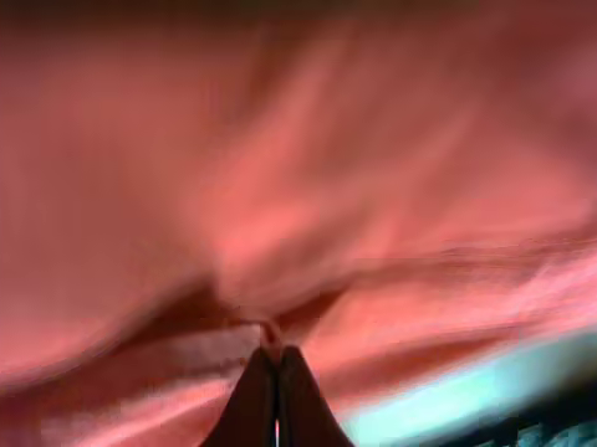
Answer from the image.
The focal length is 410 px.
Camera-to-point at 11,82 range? 6.8 centimeters
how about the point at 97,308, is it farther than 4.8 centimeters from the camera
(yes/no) yes
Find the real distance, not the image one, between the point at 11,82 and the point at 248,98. 4.3 centimeters
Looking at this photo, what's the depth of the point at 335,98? 9.2 centimeters
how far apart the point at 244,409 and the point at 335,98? 6.7 centimeters
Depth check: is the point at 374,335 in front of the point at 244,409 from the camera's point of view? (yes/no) no
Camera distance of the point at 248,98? 8.5 centimeters
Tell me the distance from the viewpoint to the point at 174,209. 9.4 centimeters
